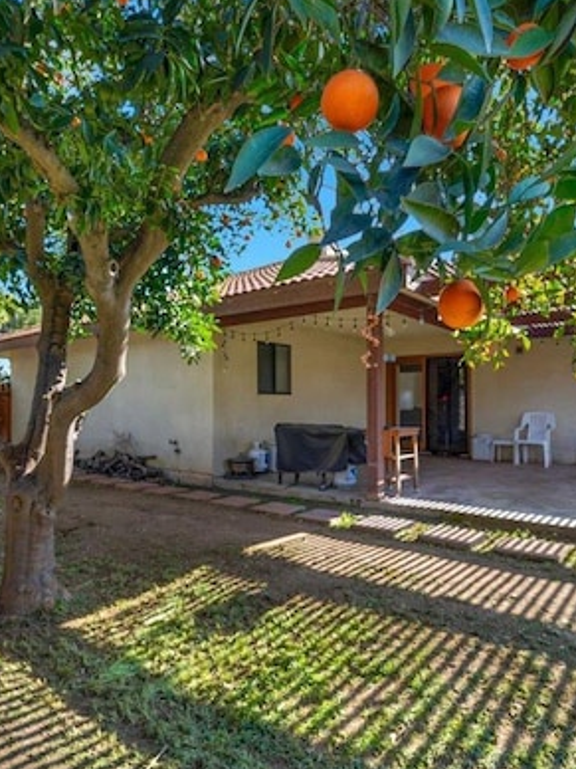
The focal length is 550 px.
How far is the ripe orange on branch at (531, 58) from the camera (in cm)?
91.3
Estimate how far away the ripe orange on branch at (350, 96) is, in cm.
92.0
